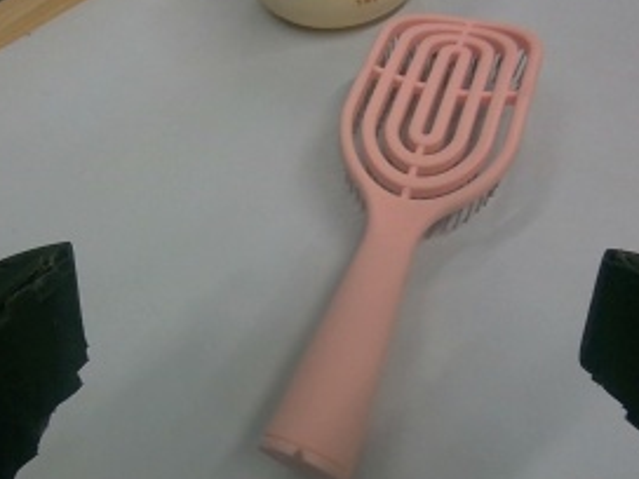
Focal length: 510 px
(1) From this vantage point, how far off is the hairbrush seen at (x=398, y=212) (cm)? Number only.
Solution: 20.4
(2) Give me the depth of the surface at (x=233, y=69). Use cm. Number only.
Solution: 29.4
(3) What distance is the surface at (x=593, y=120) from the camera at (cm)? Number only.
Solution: 25.0
